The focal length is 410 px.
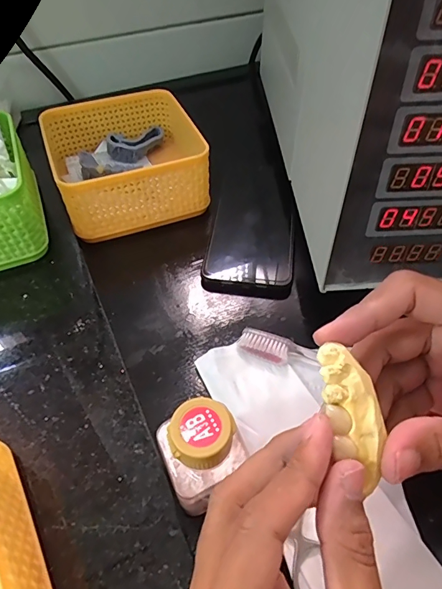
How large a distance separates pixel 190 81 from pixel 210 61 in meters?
0.15

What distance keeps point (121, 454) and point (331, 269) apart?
0.18 metres

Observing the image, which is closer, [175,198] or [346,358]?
[346,358]

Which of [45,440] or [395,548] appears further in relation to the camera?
[45,440]

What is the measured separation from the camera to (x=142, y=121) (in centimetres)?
43.2

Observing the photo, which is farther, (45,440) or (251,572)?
(45,440)

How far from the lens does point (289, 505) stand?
0.451ft

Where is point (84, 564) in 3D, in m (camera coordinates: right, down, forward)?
(-0.066, 0.130, 0.198)

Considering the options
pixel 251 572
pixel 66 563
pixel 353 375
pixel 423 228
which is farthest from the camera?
pixel 423 228

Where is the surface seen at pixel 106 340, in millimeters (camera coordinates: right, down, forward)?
(-78, 31, 279)

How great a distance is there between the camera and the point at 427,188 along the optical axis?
0.821 ft

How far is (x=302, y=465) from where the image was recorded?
5.67 inches

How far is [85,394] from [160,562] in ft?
0.34

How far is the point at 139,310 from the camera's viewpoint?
0.32 metres

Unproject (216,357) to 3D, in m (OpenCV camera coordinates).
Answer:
(-0.003, 0.043, 0.281)

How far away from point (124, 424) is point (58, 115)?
310 millimetres

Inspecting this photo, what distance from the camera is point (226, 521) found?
154 millimetres

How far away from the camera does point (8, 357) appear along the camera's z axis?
0.27 metres

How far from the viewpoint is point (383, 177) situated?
0.803ft

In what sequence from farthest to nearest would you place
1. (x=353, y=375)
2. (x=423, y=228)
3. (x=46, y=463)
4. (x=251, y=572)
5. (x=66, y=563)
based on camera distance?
(x=423, y=228), (x=46, y=463), (x=66, y=563), (x=353, y=375), (x=251, y=572)

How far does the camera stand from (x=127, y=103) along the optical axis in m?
0.42

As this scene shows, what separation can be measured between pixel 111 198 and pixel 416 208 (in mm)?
231

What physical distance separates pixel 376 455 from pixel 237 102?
1.788ft
